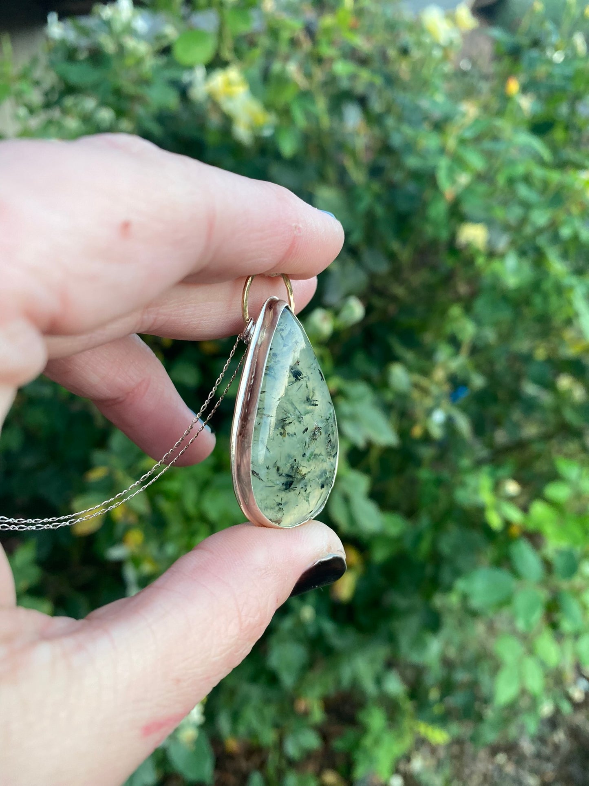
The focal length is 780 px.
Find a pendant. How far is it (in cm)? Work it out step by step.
Pixel: (283, 423)
Edges: (283, 277), (285, 527)
Size in the image = sqrt((285 - 283)**2 + (527 - 277)**2) = 250 px
Actual size ~ 4.7 cm
Depth = focal length * actual size / size in the image = 780 * 4.7 / 250 = 14.7 cm
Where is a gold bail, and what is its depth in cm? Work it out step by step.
Pixel: (247, 294)
Edges: (241, 302), (291, 285)
Size in the image = sqrt((291 - 241)**2 + (302 - 285)**2) = 53 px
Actual size ~ 1.0 cm
Depth = focal length * actual size / size in the image = 780 * 1.0 / 53 = 14.7 cm
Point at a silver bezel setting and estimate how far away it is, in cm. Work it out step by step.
Pixel: (250, 410)
Edges: (254, 523), (269, 297)
Size in the image = sqrt((269 - 254)**2 + (523 - 297)**2) = 226 px
Actual size ~ 4.2 cm
Depth = focal length * actual size / size in the image = 780 * 4.2 / 226 = 14.5 cm
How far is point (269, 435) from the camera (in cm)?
14.3
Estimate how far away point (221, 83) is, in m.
0.216
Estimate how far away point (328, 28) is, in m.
0.215
